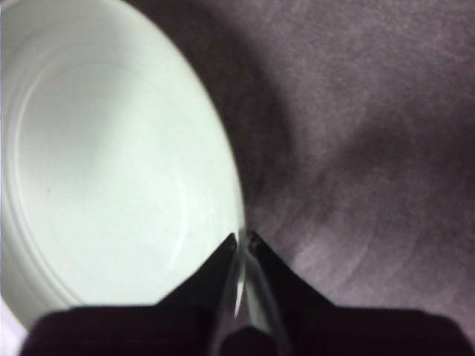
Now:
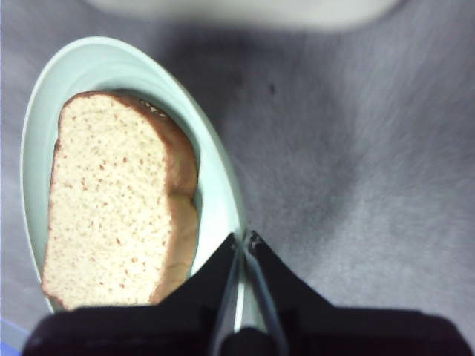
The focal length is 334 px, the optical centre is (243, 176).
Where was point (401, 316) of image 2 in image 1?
on the gripper
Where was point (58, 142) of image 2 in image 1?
out of view
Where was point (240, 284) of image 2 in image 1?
moved
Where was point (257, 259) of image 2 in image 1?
on the gripper
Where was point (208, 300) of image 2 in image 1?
on the gripper
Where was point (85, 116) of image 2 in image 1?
out of view
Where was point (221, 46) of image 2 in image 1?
out of view
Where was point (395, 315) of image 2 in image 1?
on the gripper
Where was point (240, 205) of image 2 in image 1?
moved
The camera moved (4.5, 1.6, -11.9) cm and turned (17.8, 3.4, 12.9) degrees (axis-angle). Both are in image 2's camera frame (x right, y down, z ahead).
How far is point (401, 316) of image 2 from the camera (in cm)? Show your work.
In image 1: it moves with the camera, so can't triangulate
Depth ≈ 5.8 cm
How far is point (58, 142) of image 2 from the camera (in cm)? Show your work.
In image 1: out of view, so can't triangulate
Depth ≈ 18.5 cm
